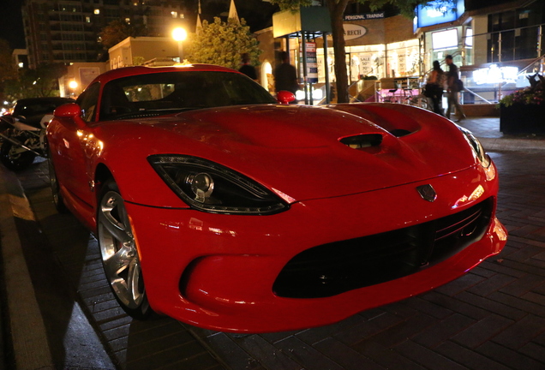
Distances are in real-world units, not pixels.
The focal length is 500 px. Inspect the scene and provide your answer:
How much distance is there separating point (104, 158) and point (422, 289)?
172cm

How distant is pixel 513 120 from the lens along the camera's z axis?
31.7ft

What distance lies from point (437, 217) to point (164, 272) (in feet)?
4.00

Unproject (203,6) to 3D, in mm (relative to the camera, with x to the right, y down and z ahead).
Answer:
(-6046, -15660, 43656)

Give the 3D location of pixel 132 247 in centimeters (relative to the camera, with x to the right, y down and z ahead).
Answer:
(-73, 33, 259)

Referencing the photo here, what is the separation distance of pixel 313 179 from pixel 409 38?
2881 cm

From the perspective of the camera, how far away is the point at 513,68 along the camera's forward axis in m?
14.7

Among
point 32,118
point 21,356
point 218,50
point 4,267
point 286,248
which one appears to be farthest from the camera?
point 218,50

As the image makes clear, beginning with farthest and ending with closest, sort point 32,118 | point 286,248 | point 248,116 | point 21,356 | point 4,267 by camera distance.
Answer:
point 32,118, point 4,267, point 248,116, point 21,356, point 286,248

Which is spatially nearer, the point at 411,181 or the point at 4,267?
the point at 411,181

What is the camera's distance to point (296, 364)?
7.15 feet

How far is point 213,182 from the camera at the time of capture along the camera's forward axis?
2143 mm

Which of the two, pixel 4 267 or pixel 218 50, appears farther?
pixel 218 50

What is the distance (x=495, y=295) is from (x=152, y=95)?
297 centimetres

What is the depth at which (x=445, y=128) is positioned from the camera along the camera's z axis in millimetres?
2957

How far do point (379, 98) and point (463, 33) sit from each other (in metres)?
4.47

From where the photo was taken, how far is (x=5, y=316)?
9.62ft

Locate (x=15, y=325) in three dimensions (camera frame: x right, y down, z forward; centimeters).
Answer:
(-139, 76, 269)

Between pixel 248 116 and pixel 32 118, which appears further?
pixel 32 118

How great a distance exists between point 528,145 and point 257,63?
23307 mm

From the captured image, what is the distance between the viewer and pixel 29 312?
283 cm

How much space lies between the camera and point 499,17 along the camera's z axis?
62.4 ft

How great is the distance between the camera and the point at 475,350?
7.20 ft
